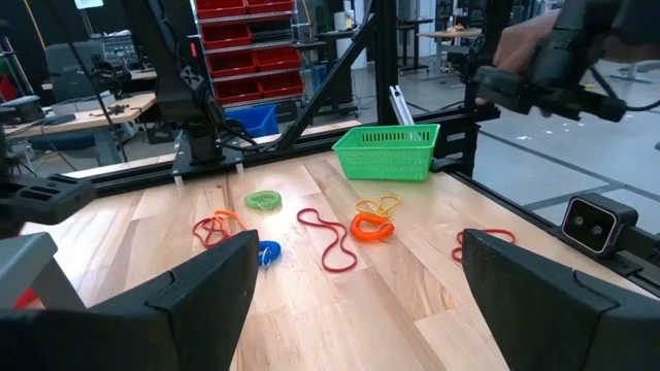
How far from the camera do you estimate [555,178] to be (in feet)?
7.415

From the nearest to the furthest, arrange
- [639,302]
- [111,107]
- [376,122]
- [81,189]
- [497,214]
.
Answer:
1. [639,302]
2. [81,189]
3. [497,214]
4. [376,122]
5. [111,107]

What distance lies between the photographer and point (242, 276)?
0.090 meters

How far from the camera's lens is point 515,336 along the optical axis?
0.081m

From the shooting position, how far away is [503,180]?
2.304 metres

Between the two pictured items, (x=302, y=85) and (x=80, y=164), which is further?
(x=302, y=85)

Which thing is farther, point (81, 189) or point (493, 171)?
point (493, 171)

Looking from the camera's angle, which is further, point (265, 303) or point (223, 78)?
point (223, 78)

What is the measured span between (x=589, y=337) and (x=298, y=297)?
10.88 inches

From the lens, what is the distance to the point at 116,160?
6.327 ft

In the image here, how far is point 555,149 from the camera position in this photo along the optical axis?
268.1 centimetres

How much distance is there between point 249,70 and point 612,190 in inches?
129.02

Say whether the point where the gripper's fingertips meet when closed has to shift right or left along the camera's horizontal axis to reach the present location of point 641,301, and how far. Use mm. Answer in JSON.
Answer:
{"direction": "right", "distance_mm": 47}

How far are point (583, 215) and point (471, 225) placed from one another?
10.8cm

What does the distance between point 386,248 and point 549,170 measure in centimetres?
251.3

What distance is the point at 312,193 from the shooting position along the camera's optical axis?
50.5cm

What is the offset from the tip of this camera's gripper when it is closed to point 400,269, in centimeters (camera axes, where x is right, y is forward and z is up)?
(5.8, 22.5, -6.2)

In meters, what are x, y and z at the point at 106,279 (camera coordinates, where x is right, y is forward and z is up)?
(-0.247, 0.362, -0.100)

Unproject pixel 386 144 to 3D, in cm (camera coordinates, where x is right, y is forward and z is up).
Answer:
(9.4, 59.1, 7.7)

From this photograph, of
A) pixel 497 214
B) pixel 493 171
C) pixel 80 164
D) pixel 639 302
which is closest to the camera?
pixel 639 302

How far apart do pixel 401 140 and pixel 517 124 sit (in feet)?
10.883

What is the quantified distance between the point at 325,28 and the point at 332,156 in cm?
348.2

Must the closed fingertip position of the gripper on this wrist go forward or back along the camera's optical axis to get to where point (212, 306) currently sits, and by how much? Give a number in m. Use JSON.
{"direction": "back", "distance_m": 0.035}

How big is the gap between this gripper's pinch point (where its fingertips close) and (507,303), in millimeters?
44

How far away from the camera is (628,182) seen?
211.2 cm

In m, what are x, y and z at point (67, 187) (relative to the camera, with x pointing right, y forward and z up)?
(-0.227, 0.283, 0.001)

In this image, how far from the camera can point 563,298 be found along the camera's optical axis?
6.5 centimetres
